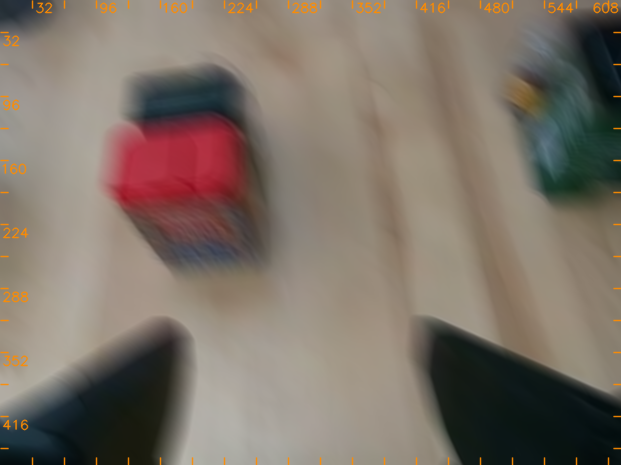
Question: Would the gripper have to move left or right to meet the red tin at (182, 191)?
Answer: Left.

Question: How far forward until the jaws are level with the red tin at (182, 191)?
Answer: 135 mm.

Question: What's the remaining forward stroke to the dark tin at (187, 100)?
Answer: 173 mm.

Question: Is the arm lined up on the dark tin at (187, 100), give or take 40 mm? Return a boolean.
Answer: False

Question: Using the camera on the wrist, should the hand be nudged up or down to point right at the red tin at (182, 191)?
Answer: Up.

